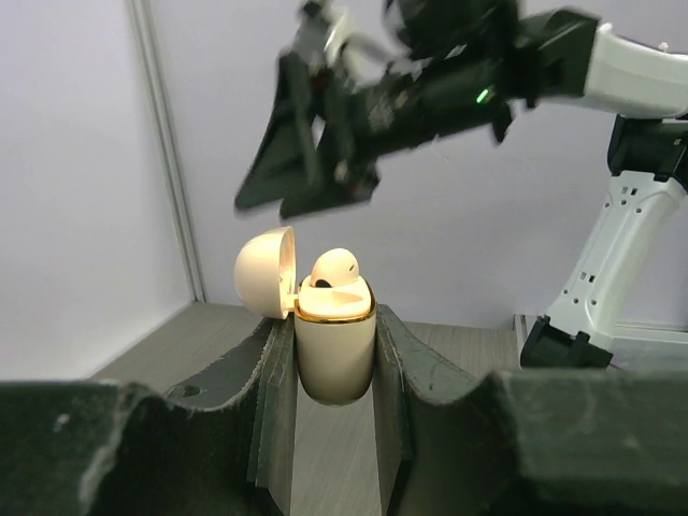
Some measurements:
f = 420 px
[INFO] camera depth of point <574, 181>: 704 millimetres
[INFO] camera depth of point <597, 280>: 458 millimetres
[INFO] viewer distance to point <174, 304>: 973 millimetres
[INFO] estimated depth of point <643, 496>: 30 millimetres
[INFO] camera distance difference point <434, 306> vs point <627, 103>: 469 millimetres
[INFO] sensor-to-point <412, 286> distance: 854 millimetres
[INFO] real distance point <412, 286> to point <643, 496>: 833 millimetres
